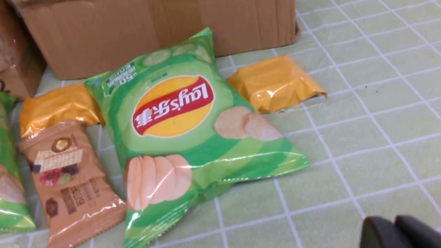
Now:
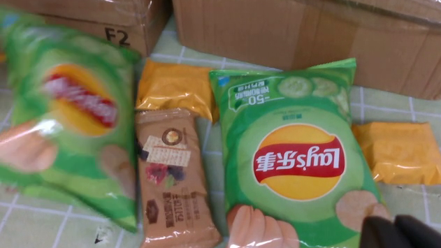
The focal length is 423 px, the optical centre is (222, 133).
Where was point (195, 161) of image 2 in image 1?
[88, 154]
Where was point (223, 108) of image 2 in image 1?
[101, 99]
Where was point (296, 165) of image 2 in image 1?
[171, 109]
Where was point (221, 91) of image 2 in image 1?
[97, 89]
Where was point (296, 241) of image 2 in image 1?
[188, 167]
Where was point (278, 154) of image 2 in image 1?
[153, 108]
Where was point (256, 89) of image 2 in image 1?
[125, 72]
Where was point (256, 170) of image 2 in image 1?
[136, 127]
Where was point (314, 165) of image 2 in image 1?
[187, 103]
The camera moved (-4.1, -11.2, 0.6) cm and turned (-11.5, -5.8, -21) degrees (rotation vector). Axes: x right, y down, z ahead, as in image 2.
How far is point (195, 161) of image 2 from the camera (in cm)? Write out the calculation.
In image 1: (88, 154)
Lens distortion: small
Corrected for the turn = (88, 154) rotated by (11.5, 5.8, 21) degrees = (148, 29)
Shift in y = 29 - 161 = -132 px
Pixels from centre = 29 - 133 = -104 px
Depth = (focal length * move down - pixels from centre * move ahead) / shift = (423 * (-11.2) - (-104) * 0.6) / (-132) = (-4737.6 - (-62.4)) / (-132) = -4675.2 / (-132) = 35.4 cm
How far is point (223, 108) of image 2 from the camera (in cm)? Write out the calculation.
In image 1: (101, 99)
Lens distortion: small
Corrected for the turn = (101, 99) rotated by (11.5, 5.8, 21) degrees = (177, -21)
Shift in y = -21 - 108 = -129 px
Pixels from centre = -21 - 133 = -154 px
Depth = (focal length * move down - pixels from centre * move ahead) / shift = (423 * (-11.2) - (-154) * 0.6) / (-129) = (-4737.6 - (-92.4)) / (-129) = -4645.2 / (-129) = 36.0 cm
